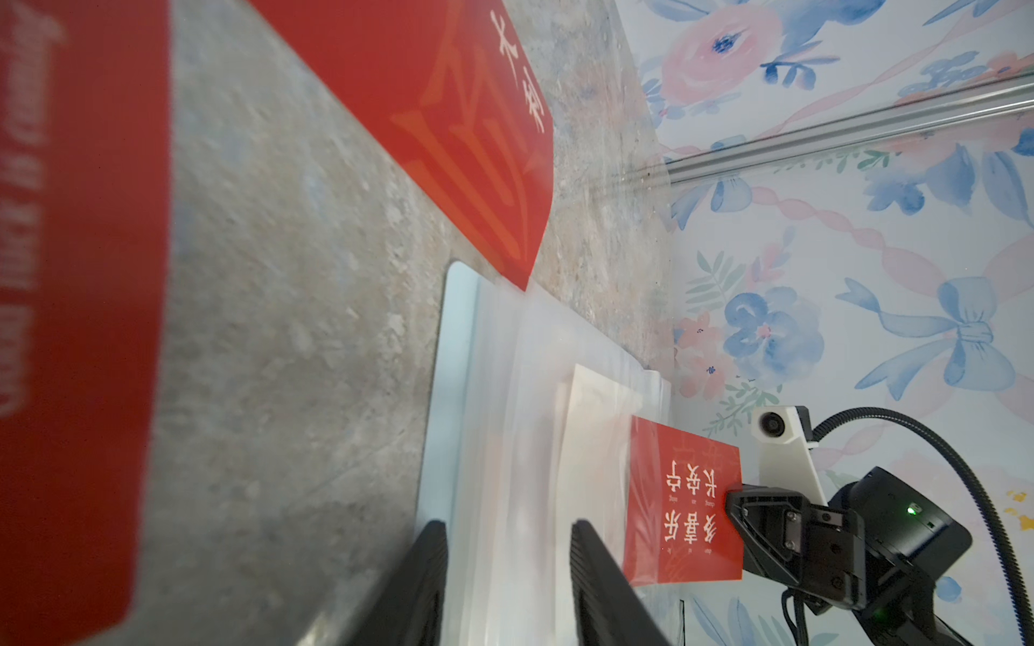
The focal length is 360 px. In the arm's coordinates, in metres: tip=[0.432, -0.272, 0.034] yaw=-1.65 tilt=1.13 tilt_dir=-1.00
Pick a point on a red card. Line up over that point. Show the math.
Red card: at (684, 543)
Spot straight below the gripper: (468, 522)
Gap right in the image ≈ 0.206 m
Gap up in the image ≈ -0.073 m
Image right, in the arm's axes = (cos(yaw), sin(yaw)) = (cos(-1.65), sin(-1.65)) = (-0.079, -0.997)
Image up, in the arm's axes = (-sin(yaw), cos(yaw)) = (0.997, -0.079)
Move = gap right × image right + gap up × image up = 0.206 × (-0.079, -0.997) + (-0.073) × (0.997, -0.079) = (-0.089, -0.200) m
New position = tip + move = (0.432, -0.272) + (-0.089, -0.200) = (0.343, -0.472) m
Length of the move = √((-0.089)² + (-0.200)²) = 0.219 m
Lined up before the move (within 0.02 m)? 0.219 ≥ 0.02, so no
